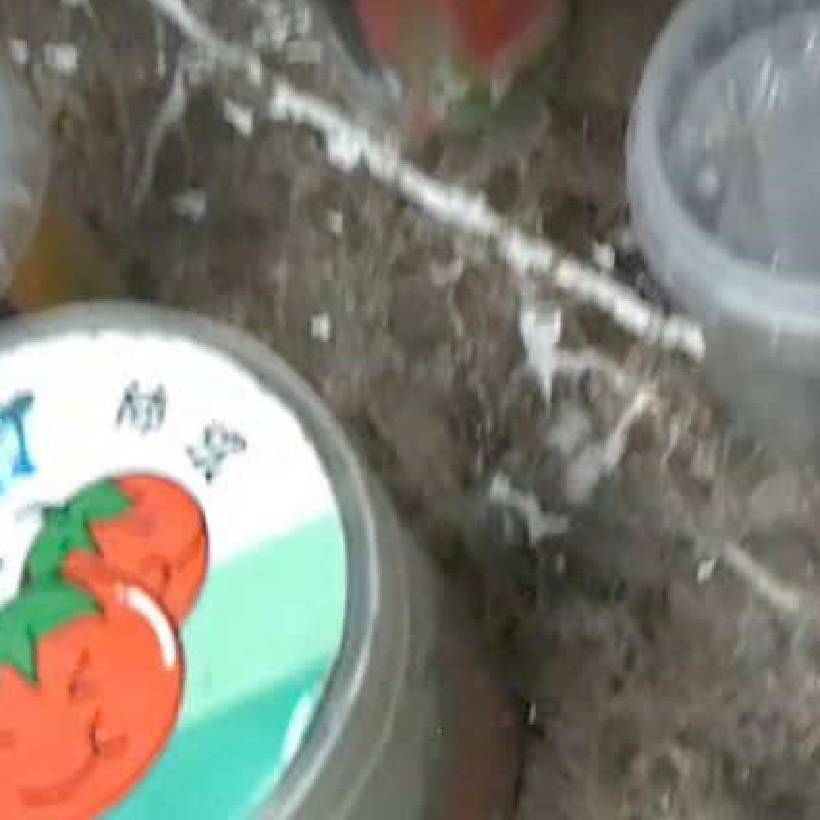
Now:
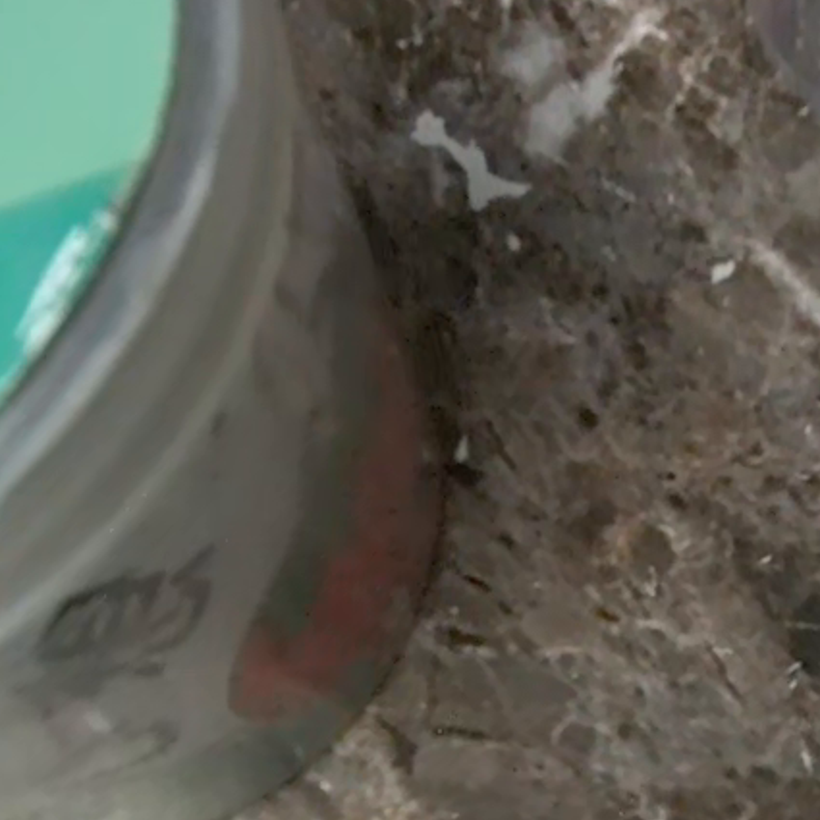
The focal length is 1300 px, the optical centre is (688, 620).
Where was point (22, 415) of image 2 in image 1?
[284, 791]
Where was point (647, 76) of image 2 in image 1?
[646, 434]
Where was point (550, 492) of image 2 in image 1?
[594, 738]
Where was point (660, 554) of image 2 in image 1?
[671, 776]
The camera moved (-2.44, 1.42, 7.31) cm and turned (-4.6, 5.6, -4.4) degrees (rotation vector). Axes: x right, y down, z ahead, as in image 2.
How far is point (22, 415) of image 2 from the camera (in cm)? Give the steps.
Match in image 1: (284, 791)
Lens distortion: small, but non-square pixels can throw off triangulation
Depth ≈ 7.9 cm
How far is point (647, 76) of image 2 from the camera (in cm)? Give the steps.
Match in image 1: (646, 434)
Lens distortion: small, but non-square pixels can throw off triangulation
Depth ≈ 18.3 cm
